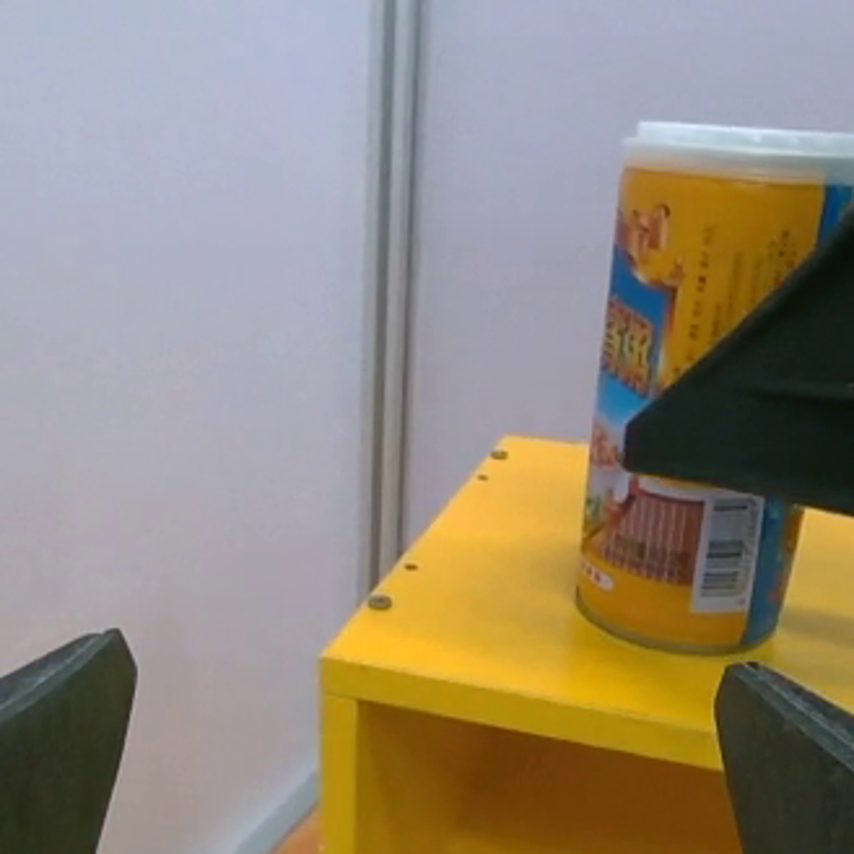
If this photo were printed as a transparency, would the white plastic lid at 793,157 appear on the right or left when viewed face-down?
left
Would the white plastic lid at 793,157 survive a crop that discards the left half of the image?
yes
